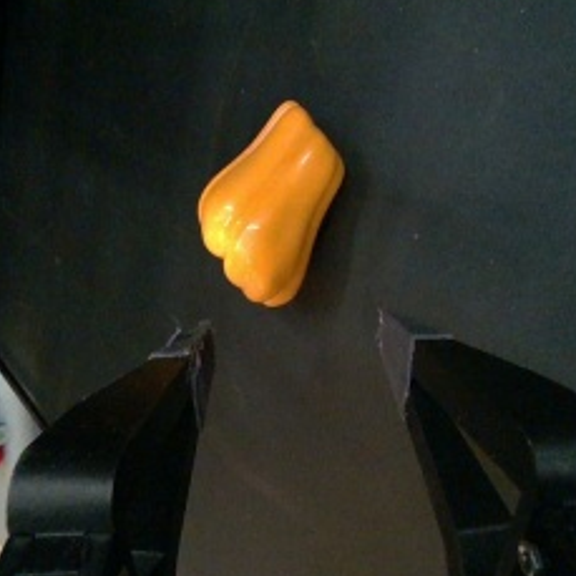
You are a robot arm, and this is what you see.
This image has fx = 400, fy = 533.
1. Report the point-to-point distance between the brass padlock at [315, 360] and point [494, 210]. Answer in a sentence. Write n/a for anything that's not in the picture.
n/a
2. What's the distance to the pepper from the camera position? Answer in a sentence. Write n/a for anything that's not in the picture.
The depth is 16.2 centimetres.
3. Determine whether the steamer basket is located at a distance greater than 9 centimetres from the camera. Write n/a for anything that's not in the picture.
n/a
